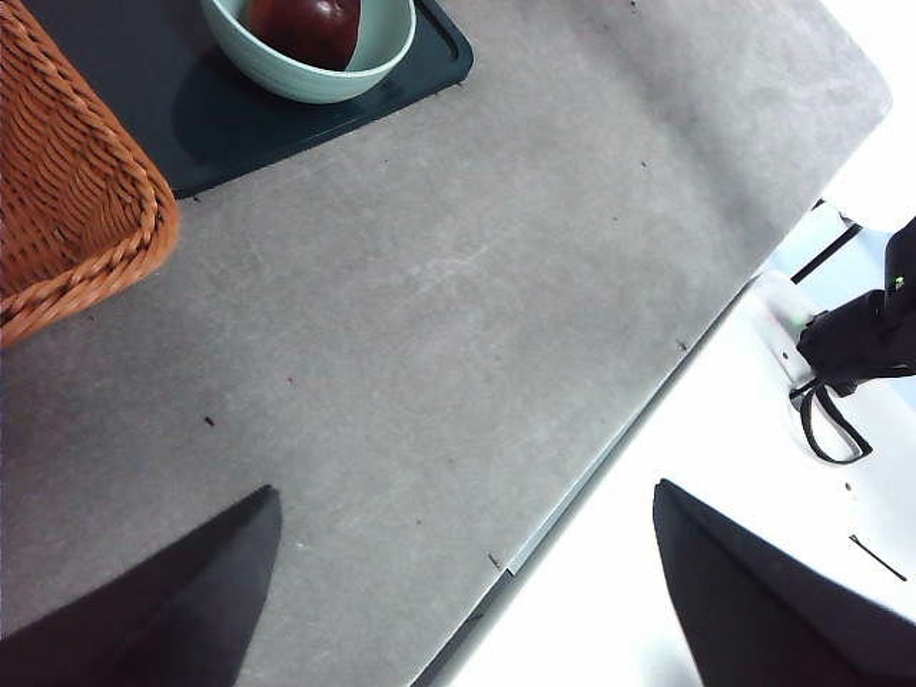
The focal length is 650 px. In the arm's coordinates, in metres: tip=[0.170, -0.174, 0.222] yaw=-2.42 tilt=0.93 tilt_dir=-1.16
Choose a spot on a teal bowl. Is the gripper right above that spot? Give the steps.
Teal bowl: at (395, 35)
Where the gripper would land: (295, 623)
Error right in the picture ≈ 0.010 m
Error up in the picture ≈ 0.324 m
Picture right, in the arm's axes = (cos(yaw), sin(yaw)) = (cos(-2.42), sin(-2.42)) = (-0.751, -0.661)
Picture up, in the arm's axes = (-sin(yaw), cos(yaw)) = (0.661, -0.751)
Move = error right · picture right + error up · picture up = 0.010 · (-0.751, -0.661) + 0.324 · (0.661, -0.751) = (0.207, -0.250) m
New position = tip + move = (0.170, -0.174) + (0.207, -0.250) = (0.377, -0.424) m
Length of the move = √(0.207² + (-0.250)²) = 0.325 m
Lined up (within 0.02 m)? 0.325 ≥ 0.02, so no
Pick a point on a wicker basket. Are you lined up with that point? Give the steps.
Wicker basket: at (88, 206)
Where the gripper would land: (295, 623)
Error right in the picture ≈ -0.116 m
Error up in the picture ≈ 0.158 m
Picture right, in the arm's axes = (cos(yaw), sin(yaw)) = (cos(-2.42), sin(-2.42)) = (-0.751, -0.661)
Picture up, in the arm's axes = (-sin(yaw), cos(yaw)) = (0.661, -0.751)
Move = error right · picture right + error up · picture up = -0.116 · (-0.751, -0.661) + 0.158 · (0.661, -0.751) = (0.192, -0.042) m
New position = tip + move = (0.170, -0.174) + (0.192, -0.042) = (0.362, -0.216) m
Length of the move = √(0.192² + (-0.042)²) = 0.197 m
Lined up (within 0.02 m)? 0.197 ≥ 0.02, so no
